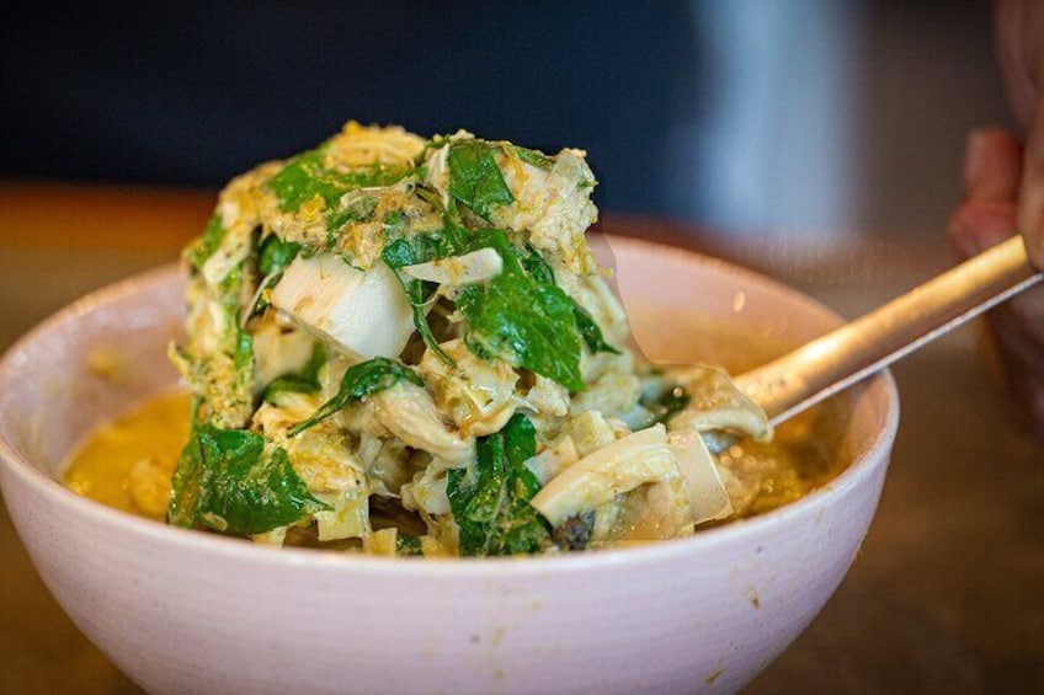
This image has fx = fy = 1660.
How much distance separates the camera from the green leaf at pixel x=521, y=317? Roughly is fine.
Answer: Around 0.32 meters.
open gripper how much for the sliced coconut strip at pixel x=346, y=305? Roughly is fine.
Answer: 0.02 meters or so.
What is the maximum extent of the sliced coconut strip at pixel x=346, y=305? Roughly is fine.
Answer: It measures roughly 0.03 meters.
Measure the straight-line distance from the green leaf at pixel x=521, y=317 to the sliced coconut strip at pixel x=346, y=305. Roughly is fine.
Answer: I'd say 0.03 meters.
